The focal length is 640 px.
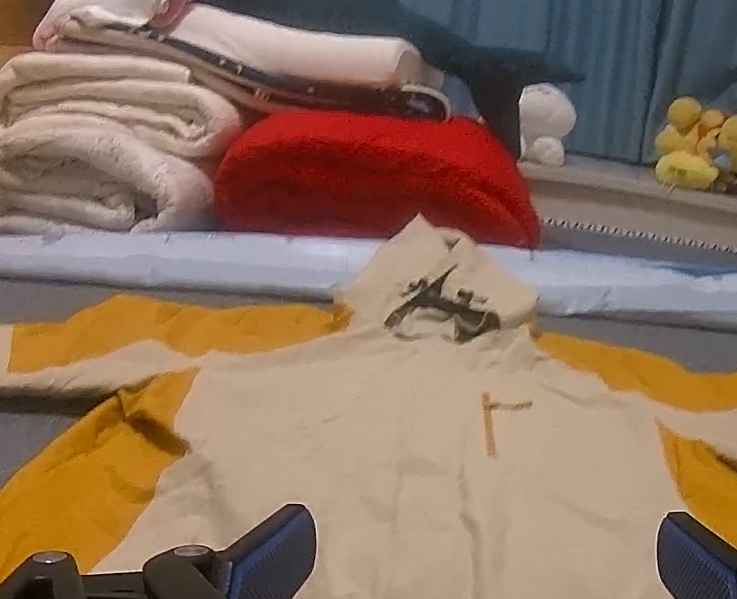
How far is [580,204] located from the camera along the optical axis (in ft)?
5.005

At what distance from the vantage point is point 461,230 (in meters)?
1.099

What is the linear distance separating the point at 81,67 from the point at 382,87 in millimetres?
640

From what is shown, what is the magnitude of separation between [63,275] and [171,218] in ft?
0.757

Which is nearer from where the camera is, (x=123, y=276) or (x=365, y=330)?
(x=365, y=330)

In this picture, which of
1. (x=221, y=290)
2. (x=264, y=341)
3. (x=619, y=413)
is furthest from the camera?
(x=221, y=290)

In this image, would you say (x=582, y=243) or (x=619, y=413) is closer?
(x=619, y=413)

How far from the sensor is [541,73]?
1.169 metres

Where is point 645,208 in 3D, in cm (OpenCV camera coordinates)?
(68.0, -23.8, 149.4)

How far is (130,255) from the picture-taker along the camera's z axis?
103.0cm

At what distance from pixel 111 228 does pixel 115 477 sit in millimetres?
813

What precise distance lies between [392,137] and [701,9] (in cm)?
156.3

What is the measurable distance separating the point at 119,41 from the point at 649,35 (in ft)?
5.626

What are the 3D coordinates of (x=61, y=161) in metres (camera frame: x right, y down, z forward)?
(-0.638, -0.290, 1.202)

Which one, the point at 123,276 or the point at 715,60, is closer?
the point at 123,276

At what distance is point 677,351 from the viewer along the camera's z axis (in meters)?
0.821

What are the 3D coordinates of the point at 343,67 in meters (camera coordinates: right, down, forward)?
(-0.059, -0.436, 1.169)

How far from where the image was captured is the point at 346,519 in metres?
0.448

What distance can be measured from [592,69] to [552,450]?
6.202 feet

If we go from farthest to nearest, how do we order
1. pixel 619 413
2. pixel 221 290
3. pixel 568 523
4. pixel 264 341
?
pixel 221 290 → pixel 264 341 → pixel 619 413 → pixel 568 523

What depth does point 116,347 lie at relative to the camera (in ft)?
2.279

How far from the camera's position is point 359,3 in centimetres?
125.7

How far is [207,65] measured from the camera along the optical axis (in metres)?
1.204
